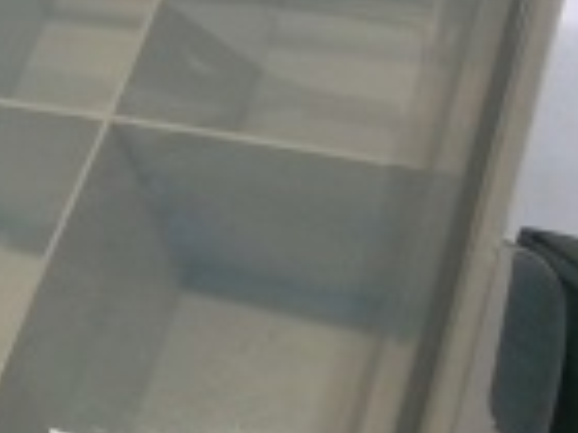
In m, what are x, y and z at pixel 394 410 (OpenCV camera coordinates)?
(0.010, 0.020, 0.093)

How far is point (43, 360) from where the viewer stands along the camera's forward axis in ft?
0.443

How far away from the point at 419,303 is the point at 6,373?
0.207ft

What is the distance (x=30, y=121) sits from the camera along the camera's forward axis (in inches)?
5.96

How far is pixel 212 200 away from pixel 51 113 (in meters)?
0.032

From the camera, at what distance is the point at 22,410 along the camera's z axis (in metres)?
0.131

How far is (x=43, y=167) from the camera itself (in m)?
0.166

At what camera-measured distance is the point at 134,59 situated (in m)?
0.148

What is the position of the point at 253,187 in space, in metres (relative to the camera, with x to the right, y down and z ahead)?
(-0.006, -0.005, 0.151)

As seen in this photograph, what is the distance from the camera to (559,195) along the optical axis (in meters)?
0.187

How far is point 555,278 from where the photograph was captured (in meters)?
0.093

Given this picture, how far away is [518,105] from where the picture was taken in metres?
0.109

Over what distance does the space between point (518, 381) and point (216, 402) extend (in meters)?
0.088

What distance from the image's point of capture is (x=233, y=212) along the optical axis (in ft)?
0.522

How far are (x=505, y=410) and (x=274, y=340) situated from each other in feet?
0.277

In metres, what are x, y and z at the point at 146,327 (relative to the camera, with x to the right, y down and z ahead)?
(-0.027, 0.021, 0.168)
